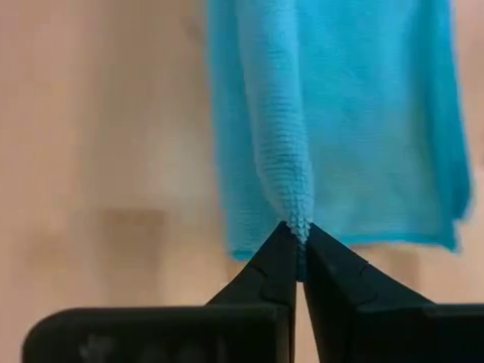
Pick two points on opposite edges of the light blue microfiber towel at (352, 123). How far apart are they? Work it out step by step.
True span ≈ 12.9 cm
Edge pixels: (215, 130), (460, 119)
Span in the image = √((460 - 215)² + (130 - 119)²) = 245 px
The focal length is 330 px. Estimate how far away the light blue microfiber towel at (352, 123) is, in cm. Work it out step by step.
Depth = focal length · true span / span in the image = 330 · 12.9 / 245 = 17.4 cm
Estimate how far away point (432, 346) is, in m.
0.036
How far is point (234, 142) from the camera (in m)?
0.159
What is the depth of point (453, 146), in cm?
17.3
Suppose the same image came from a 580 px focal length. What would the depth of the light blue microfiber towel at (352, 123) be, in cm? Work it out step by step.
Depth = focal length · true span / span in the image = 580 · 12.9 / 245 = 30.5 cm
